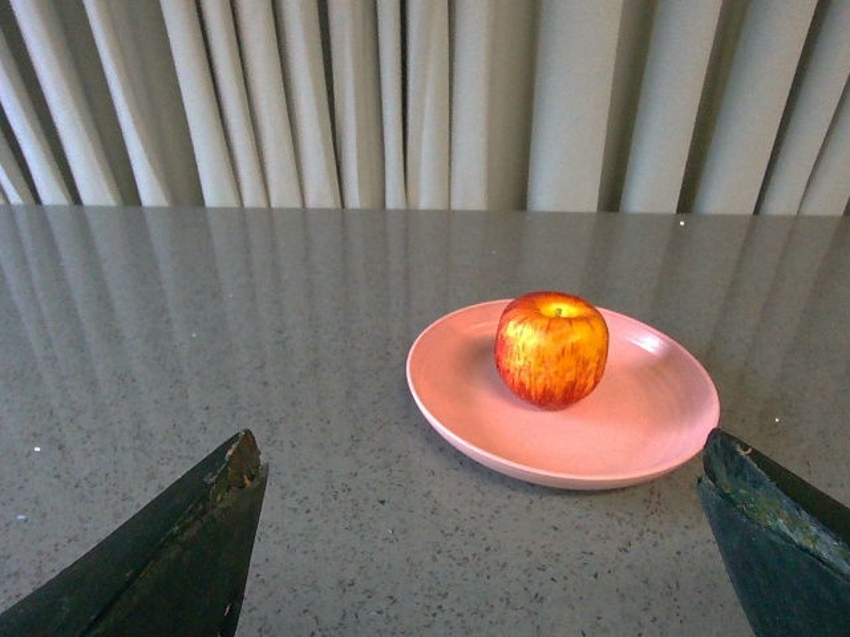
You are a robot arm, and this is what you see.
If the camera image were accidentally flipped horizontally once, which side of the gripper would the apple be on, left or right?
Left.
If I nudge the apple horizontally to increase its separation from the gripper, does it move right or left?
Right.
